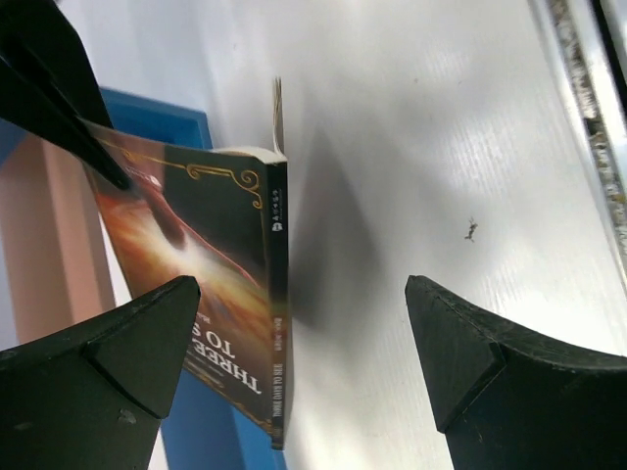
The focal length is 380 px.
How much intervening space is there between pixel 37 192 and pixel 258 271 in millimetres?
289

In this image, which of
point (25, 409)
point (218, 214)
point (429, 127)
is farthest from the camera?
point (429, 127)

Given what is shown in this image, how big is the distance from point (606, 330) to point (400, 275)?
0.129m

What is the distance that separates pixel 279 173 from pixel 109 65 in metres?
0.537

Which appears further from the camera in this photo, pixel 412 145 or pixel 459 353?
pixel 412 145

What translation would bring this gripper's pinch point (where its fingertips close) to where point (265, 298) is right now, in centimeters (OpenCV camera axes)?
(-1.8, 1.1, 3.4)

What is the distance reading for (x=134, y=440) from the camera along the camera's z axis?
98 mm

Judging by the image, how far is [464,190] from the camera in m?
0.261

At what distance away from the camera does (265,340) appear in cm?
20.2

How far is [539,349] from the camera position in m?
0.075

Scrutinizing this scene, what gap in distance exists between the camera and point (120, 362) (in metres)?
0.091

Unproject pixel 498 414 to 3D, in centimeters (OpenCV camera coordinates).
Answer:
(3.6, 3.5, 7.6)

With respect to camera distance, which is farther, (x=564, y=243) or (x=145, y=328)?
(x=564, y=243)

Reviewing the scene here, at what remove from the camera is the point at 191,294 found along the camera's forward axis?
0.469 feet

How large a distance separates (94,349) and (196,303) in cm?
6.9

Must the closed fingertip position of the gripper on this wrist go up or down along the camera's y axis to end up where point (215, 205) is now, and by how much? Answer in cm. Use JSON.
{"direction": "up", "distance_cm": 3.2}

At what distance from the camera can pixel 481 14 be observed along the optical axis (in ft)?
0.823

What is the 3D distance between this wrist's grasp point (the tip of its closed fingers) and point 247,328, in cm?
7.3

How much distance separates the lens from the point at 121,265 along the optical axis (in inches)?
10.14

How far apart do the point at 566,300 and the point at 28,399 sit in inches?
10.16

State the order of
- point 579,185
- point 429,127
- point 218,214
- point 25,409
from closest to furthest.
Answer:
point 25,409 → point 218,214 → point 579,185 → point 429,127

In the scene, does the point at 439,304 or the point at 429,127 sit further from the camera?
the point at 429,127

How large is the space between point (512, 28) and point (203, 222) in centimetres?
22.6

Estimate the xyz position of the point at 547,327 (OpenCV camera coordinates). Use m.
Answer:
(0.143, 0.054, 0.234)

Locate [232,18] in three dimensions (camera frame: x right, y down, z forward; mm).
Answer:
(-86, -228, 390)

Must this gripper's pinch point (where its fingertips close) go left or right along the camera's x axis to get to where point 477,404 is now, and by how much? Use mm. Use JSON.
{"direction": "right", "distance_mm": 42}

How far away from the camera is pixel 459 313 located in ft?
0.327
